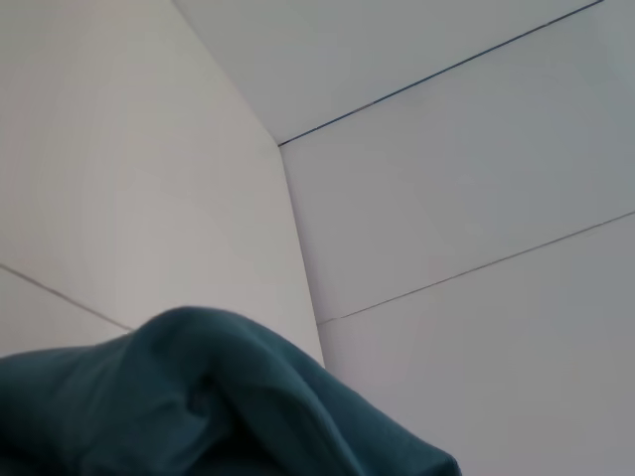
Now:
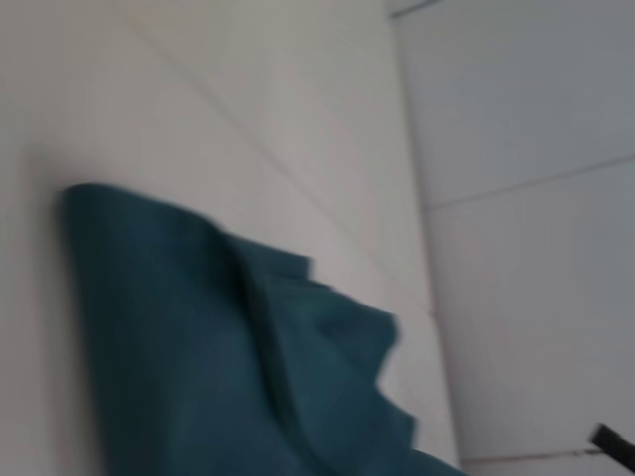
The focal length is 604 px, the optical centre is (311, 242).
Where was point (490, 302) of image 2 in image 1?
[394, 412]
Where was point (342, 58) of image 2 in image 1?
[223, 203]
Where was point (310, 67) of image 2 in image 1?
[187, 224]
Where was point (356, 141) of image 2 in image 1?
[242, 280]
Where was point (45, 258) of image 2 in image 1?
out of view
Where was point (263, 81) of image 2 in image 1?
[133, 257]
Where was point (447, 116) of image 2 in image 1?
[336, 234]
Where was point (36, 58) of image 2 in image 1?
out of view
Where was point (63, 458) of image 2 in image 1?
out of view
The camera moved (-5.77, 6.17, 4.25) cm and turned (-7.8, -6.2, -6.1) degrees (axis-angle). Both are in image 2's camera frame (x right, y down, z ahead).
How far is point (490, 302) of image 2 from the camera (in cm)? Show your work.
Match in image 1: (394, 412)
Lens distortion: small
Without the rotation = (394, 412) rotated by (7.8, 6.2, 6.1) degrees = (444, 340)
Disparity in x = 444 − 490 = -46 px
Pixels from centre = 444 − 311 = 133 px
Depth = (focal length × move right − pixels from centre × move ahead) ÷ disparity = (604 × (-5.77) − 133 × 4.25) ÷ (-46) = (-3485.08 − 565.25) ÷ (-46) = -4050.33 ÷ (-46) = 88.1 cm
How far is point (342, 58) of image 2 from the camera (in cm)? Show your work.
Match in image 1: (223, 203)
Lens distortion: small
Without the rotation = (223, 203) rotated by (7.8, 6.2, 6.1) degrees = (297, 114)
Disparity in y = 114 − 58 = 56 px
Pixels from centre = 114 − 242 = -128 px
Depth = (focal length × move down − pixels from centre × move ahead) ÷ disparity = (604 × 6.17 − (-128) × 4.25) ÷ 56 = (3726.68 − (-544)) ÷ 56 = 4270.68 ÷ 56 = 76.3 cm
